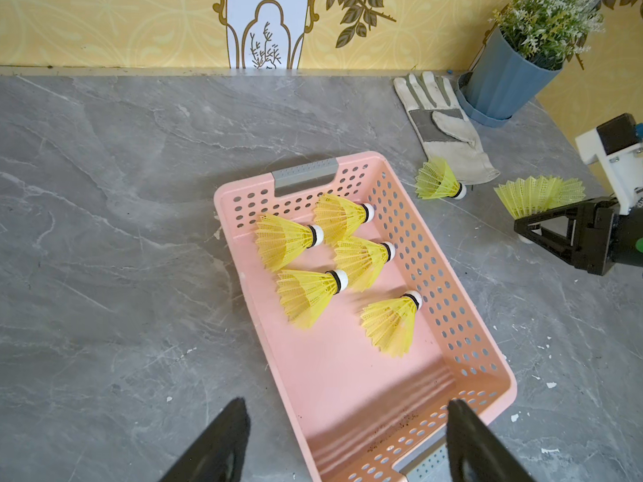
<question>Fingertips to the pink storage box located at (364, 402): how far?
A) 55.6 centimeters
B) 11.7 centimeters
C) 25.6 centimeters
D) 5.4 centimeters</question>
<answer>C) 25.6 centimeters</answer>
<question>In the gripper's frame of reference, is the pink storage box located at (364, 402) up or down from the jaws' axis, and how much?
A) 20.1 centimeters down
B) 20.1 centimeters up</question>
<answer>A) 20.1 centimeters down</answer>
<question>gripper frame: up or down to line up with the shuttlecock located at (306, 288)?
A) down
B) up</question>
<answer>A) down</answer>
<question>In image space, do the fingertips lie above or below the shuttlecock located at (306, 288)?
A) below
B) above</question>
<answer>A) below</answer>
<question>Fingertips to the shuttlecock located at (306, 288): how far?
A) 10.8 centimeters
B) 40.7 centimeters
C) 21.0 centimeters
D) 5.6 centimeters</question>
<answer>C) 21.0 centimeters</answer>
